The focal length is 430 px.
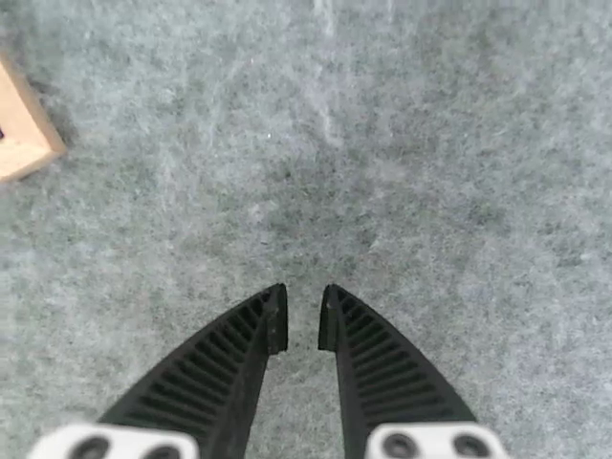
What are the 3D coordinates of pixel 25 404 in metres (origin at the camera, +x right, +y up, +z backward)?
(-0.090, -0.059, -0.141)

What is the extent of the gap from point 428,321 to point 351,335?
0.160 feet

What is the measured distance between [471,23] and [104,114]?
116 millimetres

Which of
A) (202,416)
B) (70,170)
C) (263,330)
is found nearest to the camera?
(202,416)

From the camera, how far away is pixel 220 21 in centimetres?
13.0

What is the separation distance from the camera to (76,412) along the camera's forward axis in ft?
0.467

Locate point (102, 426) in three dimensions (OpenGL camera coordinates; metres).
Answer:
(-0.035, -0.036, -0.077)

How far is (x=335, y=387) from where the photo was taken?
0.144 metres

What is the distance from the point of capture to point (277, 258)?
0.458ft

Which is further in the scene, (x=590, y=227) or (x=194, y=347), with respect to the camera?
(x=590, y=227)

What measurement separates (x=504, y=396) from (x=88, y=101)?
0.166m

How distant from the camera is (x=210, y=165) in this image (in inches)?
5.32

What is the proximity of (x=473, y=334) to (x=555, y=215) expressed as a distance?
0.155 feet

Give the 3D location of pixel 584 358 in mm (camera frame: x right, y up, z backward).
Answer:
(97, -46, -150)

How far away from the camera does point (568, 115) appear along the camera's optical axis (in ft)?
0.458

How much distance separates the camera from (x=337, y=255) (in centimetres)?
14.1

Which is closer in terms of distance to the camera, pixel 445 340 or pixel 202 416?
pixel 202 416

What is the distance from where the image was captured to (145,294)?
139 millimetres

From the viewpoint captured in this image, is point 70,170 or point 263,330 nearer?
point 263,330

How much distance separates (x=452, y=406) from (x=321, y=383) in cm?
6.9

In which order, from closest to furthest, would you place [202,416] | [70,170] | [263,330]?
[202,416] < [263,330] < [70,170]

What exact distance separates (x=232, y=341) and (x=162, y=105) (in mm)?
74

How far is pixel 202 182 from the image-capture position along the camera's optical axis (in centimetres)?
13.6
